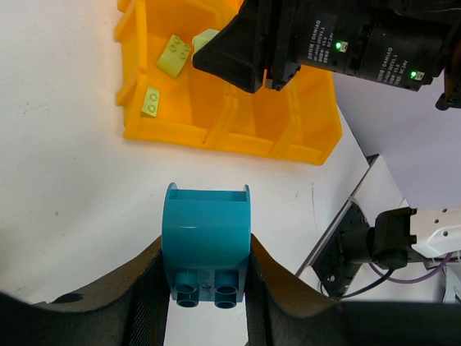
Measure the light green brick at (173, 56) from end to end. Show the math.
Real size ~ 5.0 cm
Edges: (165, 72), (182, 42)
Size in pixels = sqrt((182 - 165)**2 + (72 - 42)**2) = 34 px
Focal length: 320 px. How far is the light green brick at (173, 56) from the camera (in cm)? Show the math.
Depth = focal length * real size / size in pixels = 320 * 5.0 / 34 = 47.1 cm
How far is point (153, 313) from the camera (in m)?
0.10
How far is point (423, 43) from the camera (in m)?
0.22
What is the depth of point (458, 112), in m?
0.61
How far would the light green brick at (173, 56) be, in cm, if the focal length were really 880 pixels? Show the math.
Depth = focal length * real size / size in pixels = 880 * 5.0 / 34 = 129.4 cm
